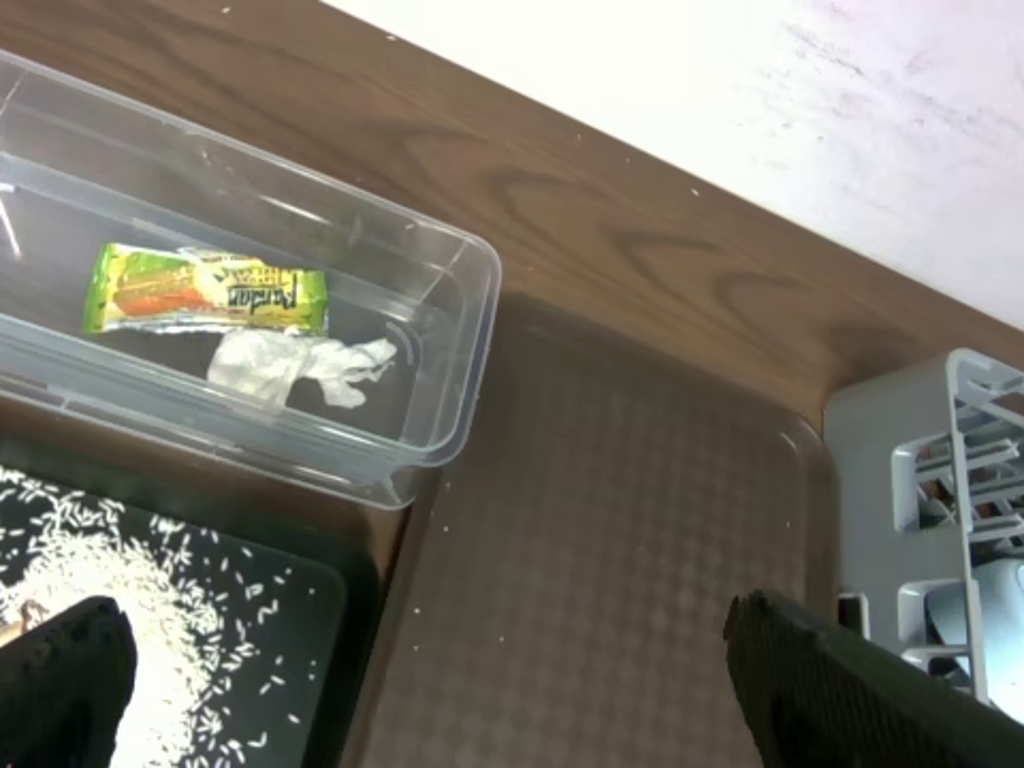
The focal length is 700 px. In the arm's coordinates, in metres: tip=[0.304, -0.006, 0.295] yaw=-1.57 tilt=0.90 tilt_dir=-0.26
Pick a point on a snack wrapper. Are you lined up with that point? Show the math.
Snack wrapper: at (197, 293)
Where the gripper would land, going straight down: (240, 662)
Gap right in the image ≈ -0.049 m
Gap up in the image ≈ 0.201 m
Image right, in the arm's axes = (cos(yaw), sin(yaw)) = (cos(-1.57), sin(-1.57)) = (0.001, -1.000)
Image up, in the arm's axes = (-sin(yaw), cos(yaw)) = (1.000, 0.001)
Move = gap right × image right + gap up × image up = -0.049 × (0.001, -1.000) + 0.201 × (1.000, 0.001) = (0.201, 0.049) m
New position = tip + move = (0.304, -0.006) + (0.201, 0.049) = (0.505, 0.043) m
Distance to move = √(0.201² + 0.049²) = 0.207 m
Lined up (within 0.02 m)? 0.207 ≥ 0.02, so no
